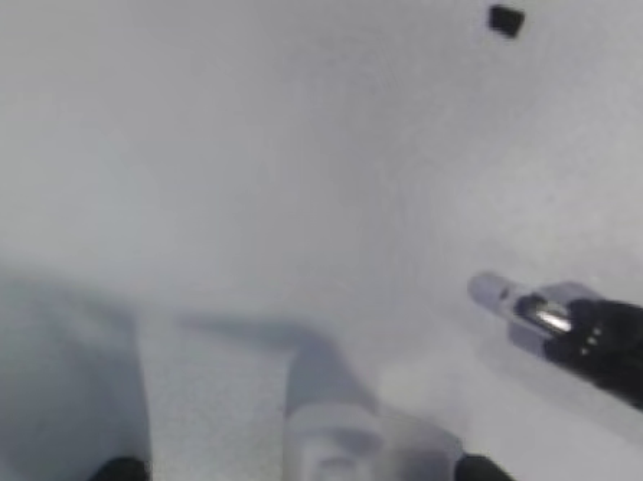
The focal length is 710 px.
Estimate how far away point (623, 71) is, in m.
0.11
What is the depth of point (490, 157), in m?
0.11
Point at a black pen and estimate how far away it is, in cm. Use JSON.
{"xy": [623, 346], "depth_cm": 10.8}
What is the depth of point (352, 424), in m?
0.12
